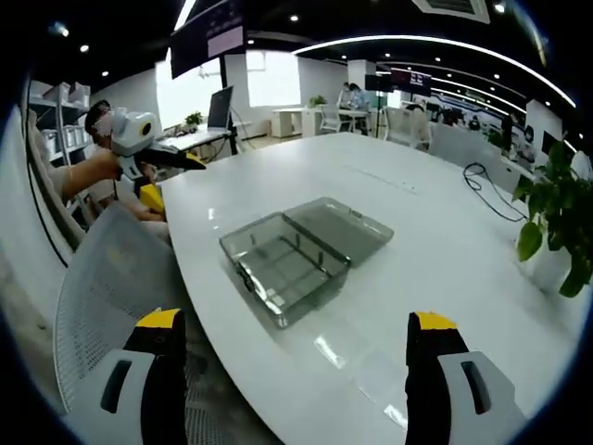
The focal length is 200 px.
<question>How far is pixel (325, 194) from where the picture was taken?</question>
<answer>47.6 cm.</answer>
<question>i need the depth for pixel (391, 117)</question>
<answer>178.6 cm.</answer>
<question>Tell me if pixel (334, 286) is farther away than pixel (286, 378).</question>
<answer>Yes.</answer>
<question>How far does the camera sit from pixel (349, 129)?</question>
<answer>333.2 cm.</answer>
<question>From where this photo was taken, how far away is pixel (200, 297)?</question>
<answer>24.9 cm.</answer>
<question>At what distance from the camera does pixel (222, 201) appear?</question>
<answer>47.6 cm.</answer>
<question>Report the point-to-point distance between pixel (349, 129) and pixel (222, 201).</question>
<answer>358.3 cm.</answer>
